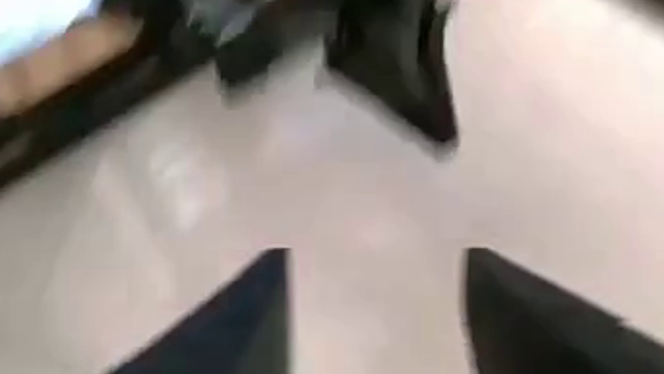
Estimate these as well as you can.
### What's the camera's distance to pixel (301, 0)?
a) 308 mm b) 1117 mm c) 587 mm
a

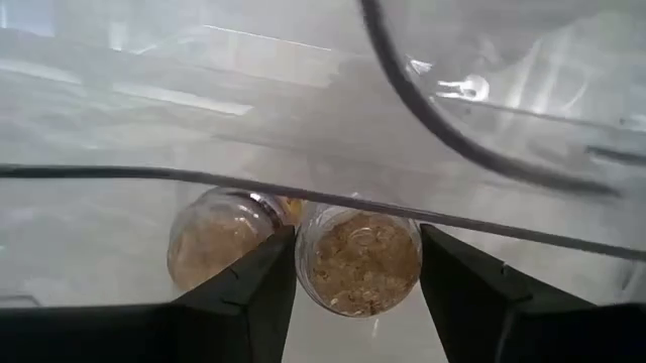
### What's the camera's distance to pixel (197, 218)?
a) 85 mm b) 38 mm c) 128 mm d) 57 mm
c

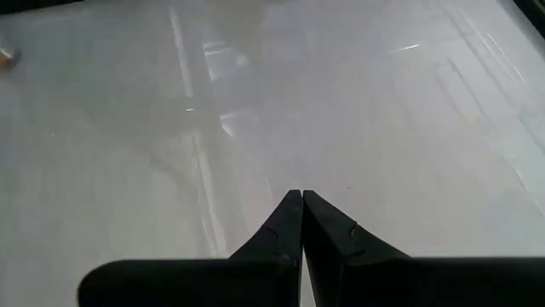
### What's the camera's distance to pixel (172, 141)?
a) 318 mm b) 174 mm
a

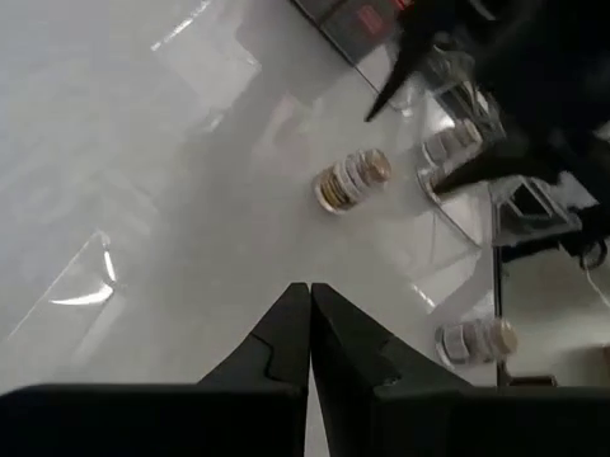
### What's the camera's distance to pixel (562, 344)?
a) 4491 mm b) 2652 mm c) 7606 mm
b

